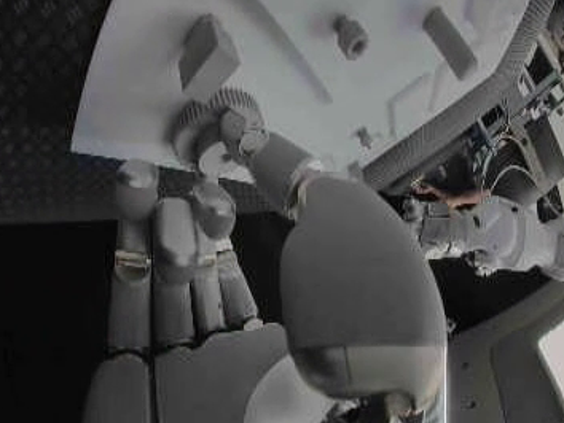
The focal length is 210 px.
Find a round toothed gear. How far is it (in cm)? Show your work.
Location: (196, 128)
Edges: (173, 147), (253, 97)
Size in pixels = sqrt((253 - 173)**2 + (147 - 97)**2) = 94 px
Real size ~ 5.3 cm
Distance = focal length * real size / size in pixels = 210 * 5.3 / 94 = 11.8 cm
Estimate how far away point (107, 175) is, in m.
0.132
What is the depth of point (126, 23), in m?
0.063
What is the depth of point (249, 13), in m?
0.082
